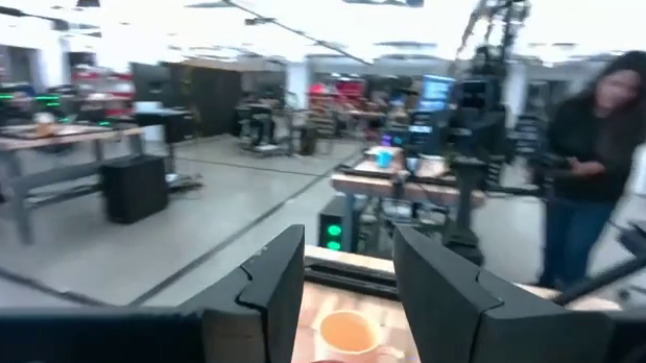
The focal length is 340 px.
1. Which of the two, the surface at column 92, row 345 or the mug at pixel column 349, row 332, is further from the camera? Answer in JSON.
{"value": "mug at pixel column 349, row 332"}
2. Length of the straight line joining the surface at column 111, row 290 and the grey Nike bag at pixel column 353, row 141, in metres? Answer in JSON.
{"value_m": null}
